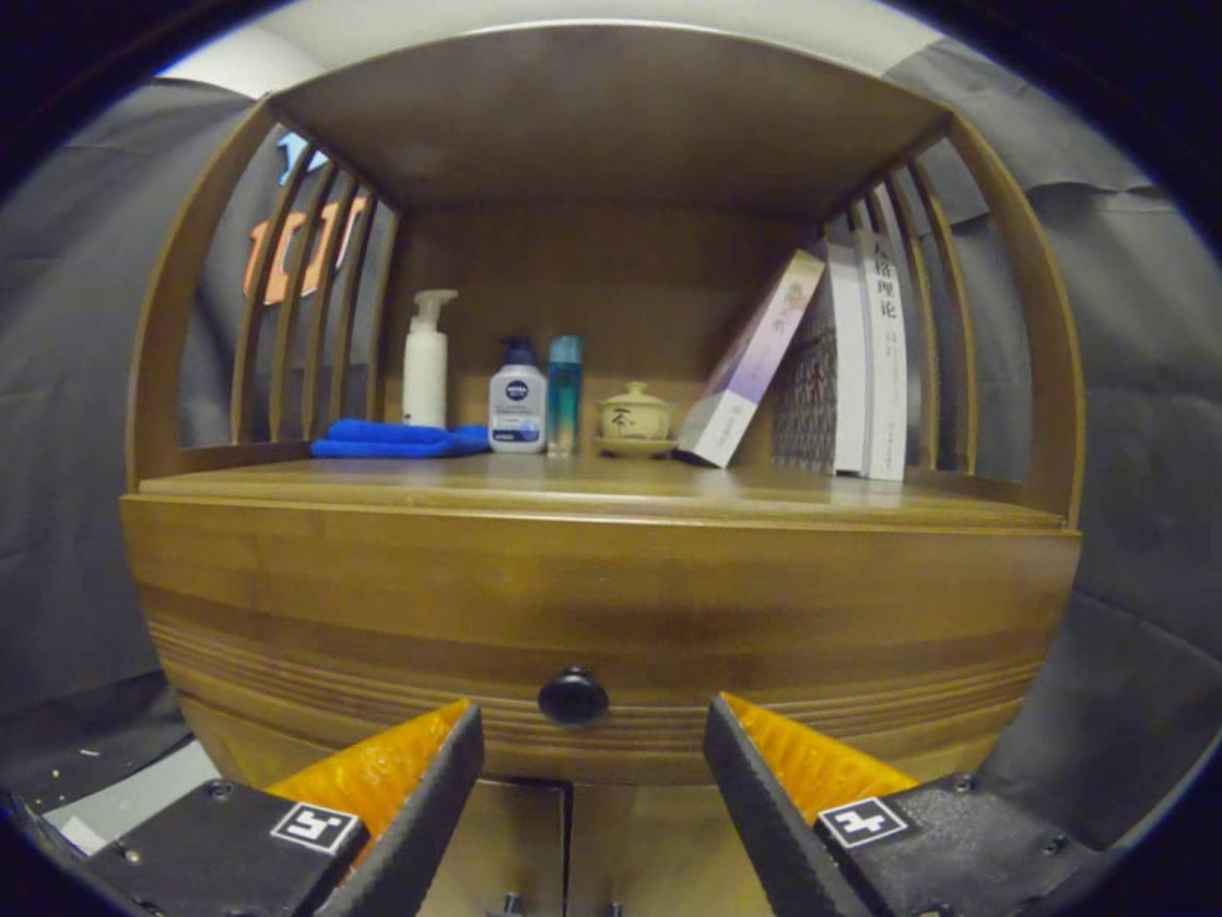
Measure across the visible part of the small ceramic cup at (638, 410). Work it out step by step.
Physical size ≈ 6.8 cm
Opposite edges: (599, 410), (671, 410)
Apparent size = 671 − 599 = 72 px
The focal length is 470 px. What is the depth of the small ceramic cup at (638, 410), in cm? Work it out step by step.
Distance = focal length × physical size ÷ apparent size = 470 × 6.8 ÷ 72 = 44.4 cm
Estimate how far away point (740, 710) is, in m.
0.13
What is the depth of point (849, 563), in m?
0.17
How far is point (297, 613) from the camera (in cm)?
18.3
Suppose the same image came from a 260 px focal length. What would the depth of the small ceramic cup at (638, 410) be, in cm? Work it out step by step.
Distance = focal length × physical size ÷ apparent size = 260 × 6.8 ÷ 72 = 24.6 cm
